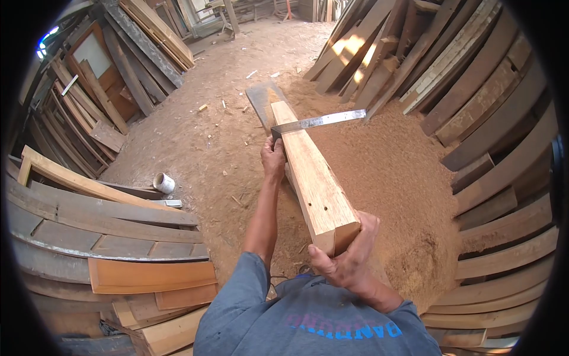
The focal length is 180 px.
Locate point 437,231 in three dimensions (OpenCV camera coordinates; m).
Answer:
(0.849, 0.280, 0.718)

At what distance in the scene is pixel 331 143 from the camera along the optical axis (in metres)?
1.485

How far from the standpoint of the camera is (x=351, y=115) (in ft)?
1.684

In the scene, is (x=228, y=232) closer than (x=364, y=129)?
No

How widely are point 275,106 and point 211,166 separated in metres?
1.189

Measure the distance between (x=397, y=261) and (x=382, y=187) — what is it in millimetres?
468

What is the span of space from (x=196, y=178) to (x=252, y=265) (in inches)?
60.94

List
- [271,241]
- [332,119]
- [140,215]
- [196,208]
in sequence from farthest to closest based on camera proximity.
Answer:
[196,208] > [140,215] > [332,119] > [271,241]

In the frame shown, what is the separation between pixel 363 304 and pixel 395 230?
75.7cm

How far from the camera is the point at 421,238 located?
2.584 ft

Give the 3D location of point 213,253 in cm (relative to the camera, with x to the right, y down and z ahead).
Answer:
(-59.7, 61.2, 137.2)

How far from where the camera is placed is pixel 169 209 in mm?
1275

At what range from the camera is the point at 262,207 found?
0.472 meters

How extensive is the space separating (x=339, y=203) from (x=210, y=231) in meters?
1.445

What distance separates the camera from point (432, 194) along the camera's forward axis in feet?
2.532

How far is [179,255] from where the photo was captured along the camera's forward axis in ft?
3.469

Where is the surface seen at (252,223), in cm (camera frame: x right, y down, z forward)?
(-8.1, 10.7, 45.4)

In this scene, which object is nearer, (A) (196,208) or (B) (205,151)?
(A) (196,208)

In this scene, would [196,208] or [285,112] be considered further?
[196,208]

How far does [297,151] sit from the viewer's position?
423mm

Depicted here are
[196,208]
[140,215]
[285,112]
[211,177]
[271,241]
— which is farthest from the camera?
[211,177]

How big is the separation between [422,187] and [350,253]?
890 mm

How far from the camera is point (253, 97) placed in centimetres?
98.6
